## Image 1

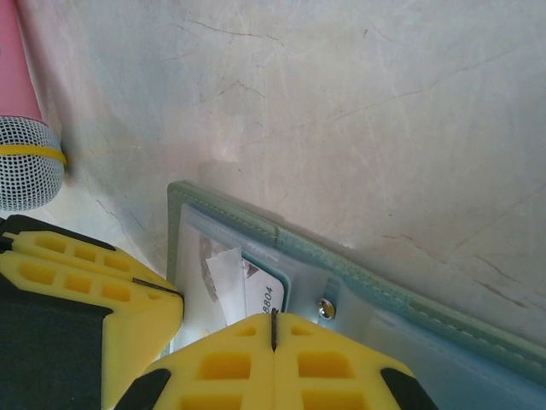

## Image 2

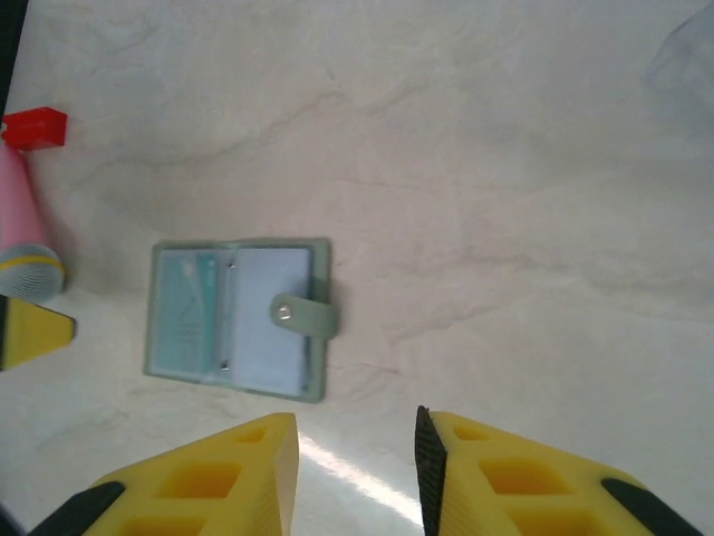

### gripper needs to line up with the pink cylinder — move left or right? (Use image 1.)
left

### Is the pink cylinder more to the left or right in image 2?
left

